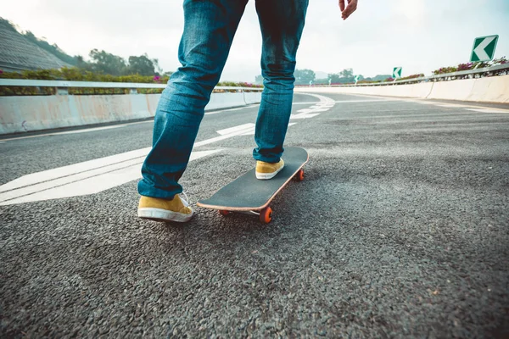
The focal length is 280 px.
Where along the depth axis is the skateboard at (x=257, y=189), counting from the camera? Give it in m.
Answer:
Around 1.217 meters.
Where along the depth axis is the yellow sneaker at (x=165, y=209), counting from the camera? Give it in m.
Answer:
Around 1.032 meters.
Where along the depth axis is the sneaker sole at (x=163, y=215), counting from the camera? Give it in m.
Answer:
Around 1.028 meters.
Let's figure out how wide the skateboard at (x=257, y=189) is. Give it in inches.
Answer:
Around 9.0 inches.
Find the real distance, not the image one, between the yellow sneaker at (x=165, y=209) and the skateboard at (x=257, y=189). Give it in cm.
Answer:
Around 39.7 centimeters.
